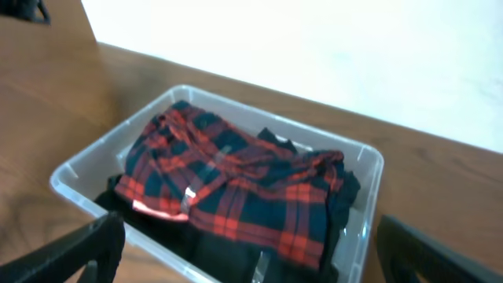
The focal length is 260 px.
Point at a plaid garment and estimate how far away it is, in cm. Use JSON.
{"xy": [264, 200], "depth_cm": 31.3}
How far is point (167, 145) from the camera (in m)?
0.367
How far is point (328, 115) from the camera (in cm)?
65.3
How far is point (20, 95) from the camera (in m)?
0.690
